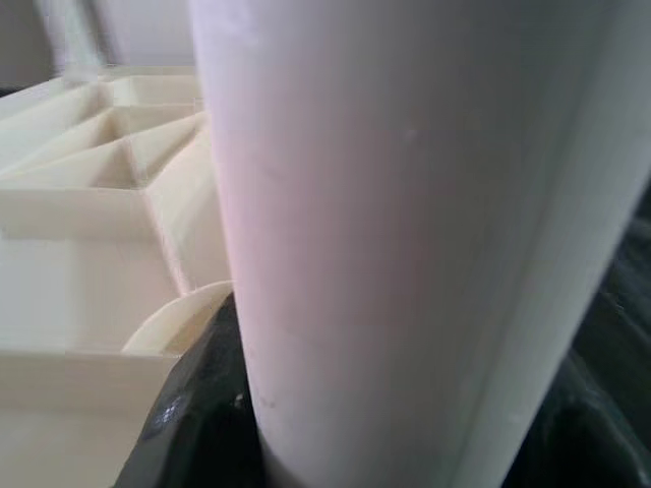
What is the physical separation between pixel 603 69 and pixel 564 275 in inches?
1.02

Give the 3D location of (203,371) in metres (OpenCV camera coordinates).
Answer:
(-0.018, 0.019, 0.059)

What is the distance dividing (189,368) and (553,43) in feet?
0.201

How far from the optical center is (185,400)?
57mm

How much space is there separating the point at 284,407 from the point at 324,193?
0.030m

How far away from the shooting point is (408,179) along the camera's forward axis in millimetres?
47

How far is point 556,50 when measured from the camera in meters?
0.041

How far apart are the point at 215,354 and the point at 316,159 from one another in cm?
3.4

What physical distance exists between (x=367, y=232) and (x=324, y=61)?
20 millimetres

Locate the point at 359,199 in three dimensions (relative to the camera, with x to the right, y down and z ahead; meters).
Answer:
(0.004, -0.005, 0.049)

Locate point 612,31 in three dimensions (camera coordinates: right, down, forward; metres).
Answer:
(0.029, -0.021, 0.041)

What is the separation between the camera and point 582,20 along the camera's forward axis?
0.132ft

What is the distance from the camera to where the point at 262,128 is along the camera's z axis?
0.050 metres

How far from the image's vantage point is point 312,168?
4.9 centimetres

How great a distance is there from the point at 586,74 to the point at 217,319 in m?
0.060

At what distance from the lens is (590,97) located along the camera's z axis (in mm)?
44

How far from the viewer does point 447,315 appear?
53mm

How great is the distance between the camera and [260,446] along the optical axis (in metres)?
0.061
